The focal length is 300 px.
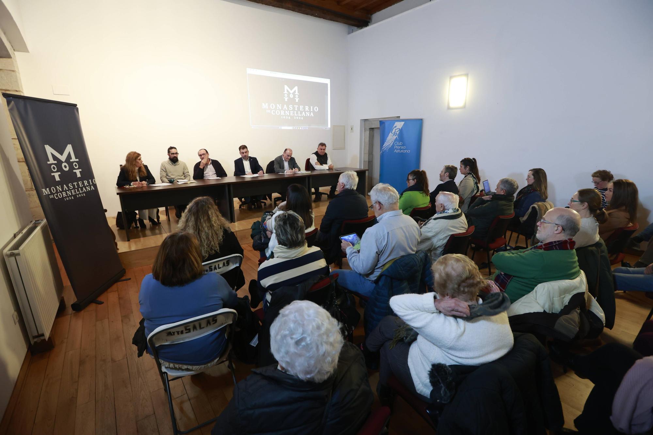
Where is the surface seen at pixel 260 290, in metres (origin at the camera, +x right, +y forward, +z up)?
(-0.43, 1.96, -0.47)

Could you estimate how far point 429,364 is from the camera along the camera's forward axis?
129 centimetres

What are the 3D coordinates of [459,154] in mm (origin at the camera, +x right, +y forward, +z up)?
(2593, 5930, 1237)

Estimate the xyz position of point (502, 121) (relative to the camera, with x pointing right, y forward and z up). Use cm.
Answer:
(304, 524, 165)

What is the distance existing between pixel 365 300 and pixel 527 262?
1061mm

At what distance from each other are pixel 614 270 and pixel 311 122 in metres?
6.49

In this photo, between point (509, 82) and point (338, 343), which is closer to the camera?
point (338, 343)

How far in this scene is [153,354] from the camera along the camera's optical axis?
1513mm

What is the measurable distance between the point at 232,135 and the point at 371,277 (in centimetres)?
551

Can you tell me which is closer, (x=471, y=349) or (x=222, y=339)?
(x=471, y=349)

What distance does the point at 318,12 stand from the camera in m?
7.11

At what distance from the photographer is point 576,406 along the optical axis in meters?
1.82

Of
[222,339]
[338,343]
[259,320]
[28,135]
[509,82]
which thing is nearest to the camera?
[338,343]

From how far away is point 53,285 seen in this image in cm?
272

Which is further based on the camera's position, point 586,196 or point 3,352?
point 586,196

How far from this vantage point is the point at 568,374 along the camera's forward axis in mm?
2072

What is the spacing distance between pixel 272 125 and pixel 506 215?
5412 millimetres

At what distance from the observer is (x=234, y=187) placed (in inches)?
192

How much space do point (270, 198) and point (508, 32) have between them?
523 cm

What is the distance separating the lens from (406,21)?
6.37 meters

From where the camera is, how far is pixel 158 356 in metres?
1.56

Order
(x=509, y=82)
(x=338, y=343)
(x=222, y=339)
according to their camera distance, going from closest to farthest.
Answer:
(x=338, y=343) < (x=222, y=339) < (x=509, y=82)

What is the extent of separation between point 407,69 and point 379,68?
89 cm
